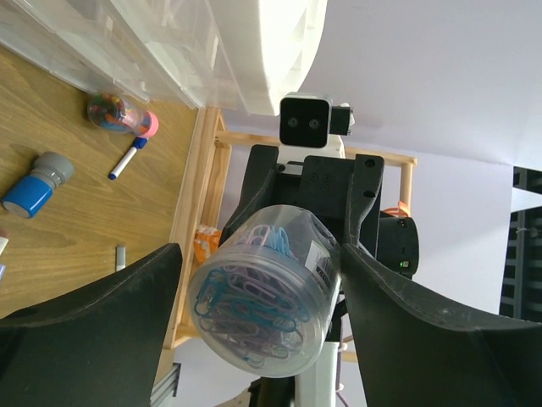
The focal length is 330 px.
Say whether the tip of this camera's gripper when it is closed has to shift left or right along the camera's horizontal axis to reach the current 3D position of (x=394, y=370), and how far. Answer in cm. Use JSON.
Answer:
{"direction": "right", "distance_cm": 3.7}

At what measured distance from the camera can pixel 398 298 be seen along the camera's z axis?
85 mm

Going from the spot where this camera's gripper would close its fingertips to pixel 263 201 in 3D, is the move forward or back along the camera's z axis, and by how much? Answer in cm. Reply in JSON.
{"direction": "forward", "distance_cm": 7.5}

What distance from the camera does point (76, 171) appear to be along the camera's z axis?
39.2cm

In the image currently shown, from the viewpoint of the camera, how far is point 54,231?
1.214ft

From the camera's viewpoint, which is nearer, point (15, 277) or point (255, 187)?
point (255, 187)

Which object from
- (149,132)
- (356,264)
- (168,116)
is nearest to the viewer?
(356,264)

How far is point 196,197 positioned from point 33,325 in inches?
28.62

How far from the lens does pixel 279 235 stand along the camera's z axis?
5.44 inches

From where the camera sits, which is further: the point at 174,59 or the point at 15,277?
the point at 15,277

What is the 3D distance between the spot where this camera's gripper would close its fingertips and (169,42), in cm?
17.3

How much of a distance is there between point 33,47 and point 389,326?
338 mm

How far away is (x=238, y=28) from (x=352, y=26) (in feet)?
1.48

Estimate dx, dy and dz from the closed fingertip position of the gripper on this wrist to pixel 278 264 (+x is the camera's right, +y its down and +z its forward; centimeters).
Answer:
(0.8, 0.2, -2.7)

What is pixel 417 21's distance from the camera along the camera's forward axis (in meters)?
0.53

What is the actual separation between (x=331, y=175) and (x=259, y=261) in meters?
0.15

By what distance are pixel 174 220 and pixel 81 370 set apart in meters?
0.71

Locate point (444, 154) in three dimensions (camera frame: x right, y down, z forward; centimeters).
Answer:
(53.2, -16.4, 102.5)

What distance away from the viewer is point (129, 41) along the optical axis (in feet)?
0.77

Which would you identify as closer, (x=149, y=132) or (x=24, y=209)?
(x=24, y=209)

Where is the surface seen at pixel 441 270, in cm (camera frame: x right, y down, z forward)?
(50.3, 18.9, 98.4)

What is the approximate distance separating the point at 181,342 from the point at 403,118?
0.78 metres

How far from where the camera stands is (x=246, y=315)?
0.426 feet

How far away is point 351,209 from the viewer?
0.20m

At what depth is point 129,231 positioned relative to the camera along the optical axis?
550 millimetres

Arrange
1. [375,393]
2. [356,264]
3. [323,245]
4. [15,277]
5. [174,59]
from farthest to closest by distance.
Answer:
[15,277], [174,59], [323,245], [356,264], [375,393]

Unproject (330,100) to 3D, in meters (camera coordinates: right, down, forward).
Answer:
(0.048, -0.089, 0.274)
